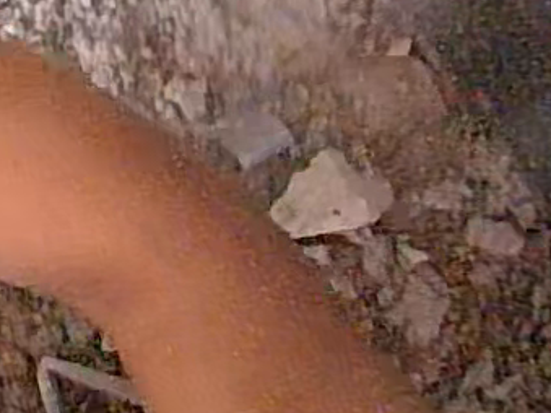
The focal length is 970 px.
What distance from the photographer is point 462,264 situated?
0.713 meters

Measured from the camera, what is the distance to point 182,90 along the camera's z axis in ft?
2.295

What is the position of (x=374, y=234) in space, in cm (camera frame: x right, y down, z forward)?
(6.8, 2.1, 69.9)

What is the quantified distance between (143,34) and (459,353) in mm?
318

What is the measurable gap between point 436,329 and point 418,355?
23mm

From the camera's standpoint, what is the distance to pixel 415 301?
70.1 cm

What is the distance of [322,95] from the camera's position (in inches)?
28.82

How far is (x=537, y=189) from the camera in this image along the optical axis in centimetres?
71.4

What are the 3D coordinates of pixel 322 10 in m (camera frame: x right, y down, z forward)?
(0.033, -0.142, 0.735)

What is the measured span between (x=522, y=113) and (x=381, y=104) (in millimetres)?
97

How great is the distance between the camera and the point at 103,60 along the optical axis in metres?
0.686

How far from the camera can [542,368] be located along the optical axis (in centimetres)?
71.5

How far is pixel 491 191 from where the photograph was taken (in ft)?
2.360

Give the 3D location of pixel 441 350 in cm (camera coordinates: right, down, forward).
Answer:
(11.5, 10.2, 70.1)

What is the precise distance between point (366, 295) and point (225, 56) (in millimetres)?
199

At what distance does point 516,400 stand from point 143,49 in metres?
0.365

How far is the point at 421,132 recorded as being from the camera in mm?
718

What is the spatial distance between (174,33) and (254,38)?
0.193 ft
